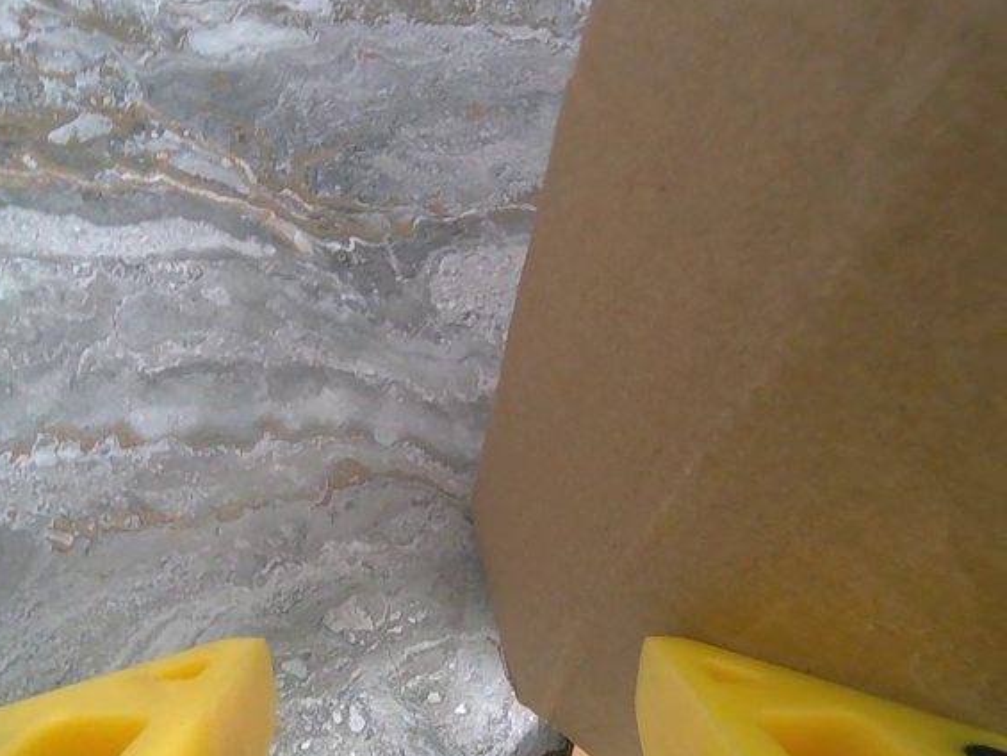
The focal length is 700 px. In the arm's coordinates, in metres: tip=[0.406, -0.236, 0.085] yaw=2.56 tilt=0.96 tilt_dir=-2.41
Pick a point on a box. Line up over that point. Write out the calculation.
Box: pixel (747, 441)
Where the gripper would land: (350, 711)
Gap right in the image ~ 0.018 m
Gap up in the image ~ 0.020 m
Image right, in the arm's axes = (cos(yaw), sin(yaw)) = (cos(2.56), sin(2.56)) = (-0.836, 0.549)
Image up, in the arm's axes = (-sin(yaw), cos(yaw)) = (-0.549, -0.836)
Move = gap right * image right + gap up * image up = 0.018 * (-0.836, 0.549) + 0.020 * (-0.549, -0.836) = (-0.026, -0.007) m
New position = tip + move = (0.406, -0.236) + (-0.026, -0.007) = (0.380, -0.243) m
Distance to move = sqrt((-0.026)**2 + (-0.007)**2) = 0.027 m
Lined up before the move (within 0.02 m)? 0.027 >= 0.02, so no
